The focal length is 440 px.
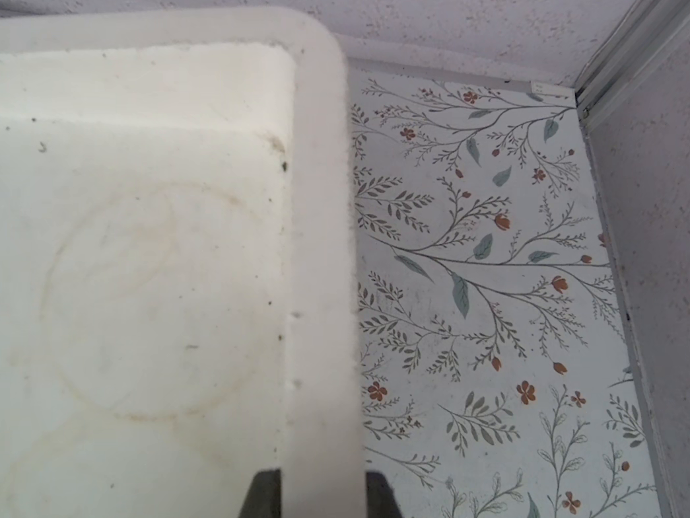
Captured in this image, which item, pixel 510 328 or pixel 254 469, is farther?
pixel 510 328

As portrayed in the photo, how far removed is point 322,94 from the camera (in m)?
0.116

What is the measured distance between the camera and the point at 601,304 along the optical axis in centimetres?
43.0

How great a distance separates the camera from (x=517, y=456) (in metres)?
0.368

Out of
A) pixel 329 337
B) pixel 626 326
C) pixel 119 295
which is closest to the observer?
pixel 329 337

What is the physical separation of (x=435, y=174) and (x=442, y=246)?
7.6cm

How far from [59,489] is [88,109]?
0.337 feet

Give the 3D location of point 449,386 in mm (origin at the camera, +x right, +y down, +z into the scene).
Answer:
(86, 98, 379)

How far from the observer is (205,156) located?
137 millimetres

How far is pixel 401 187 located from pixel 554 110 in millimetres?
213

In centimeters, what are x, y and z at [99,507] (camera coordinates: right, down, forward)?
(-6.1, 5.7, 10.7)

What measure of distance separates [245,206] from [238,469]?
0.068 meters

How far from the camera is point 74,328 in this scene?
120 millimetres

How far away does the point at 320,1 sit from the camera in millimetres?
472

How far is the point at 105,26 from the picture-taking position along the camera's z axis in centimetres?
12.5

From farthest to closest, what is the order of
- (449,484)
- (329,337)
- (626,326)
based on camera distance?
(626,326) → (449,484) → (329,337)

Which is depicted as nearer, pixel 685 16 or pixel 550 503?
pixel 550 503

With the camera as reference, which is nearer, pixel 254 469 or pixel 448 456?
pixel 254 469

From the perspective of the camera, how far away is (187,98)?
5.27 inches

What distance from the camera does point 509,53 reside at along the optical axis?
0.526 m

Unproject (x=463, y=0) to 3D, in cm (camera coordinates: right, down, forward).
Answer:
(12.3, -25.4, 46.8)

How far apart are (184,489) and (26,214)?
3.50 inches

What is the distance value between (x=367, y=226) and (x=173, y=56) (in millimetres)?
306
